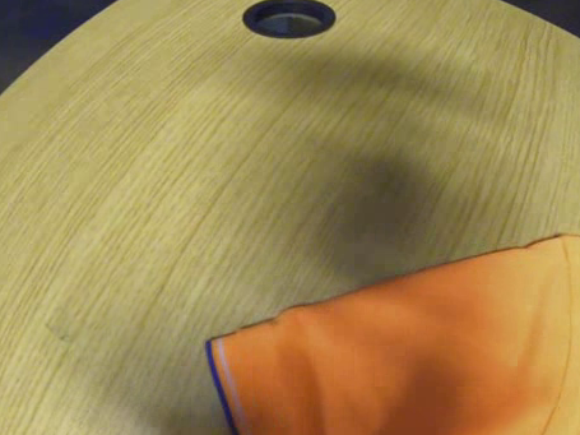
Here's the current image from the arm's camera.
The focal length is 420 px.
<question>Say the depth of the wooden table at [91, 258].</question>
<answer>16.5 cm</answer>
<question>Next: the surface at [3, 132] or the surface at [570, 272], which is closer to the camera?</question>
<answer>the surface at [570, 272]</answer>
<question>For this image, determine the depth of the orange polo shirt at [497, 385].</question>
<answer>13.1 cm</answer>
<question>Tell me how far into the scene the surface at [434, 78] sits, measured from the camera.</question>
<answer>20.8 cm</answer>
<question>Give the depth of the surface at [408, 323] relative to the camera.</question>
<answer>14.5 cm</answer>
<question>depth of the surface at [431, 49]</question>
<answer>22.2 cm</answer>
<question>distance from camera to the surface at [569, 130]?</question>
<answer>19.1 cm</answer>
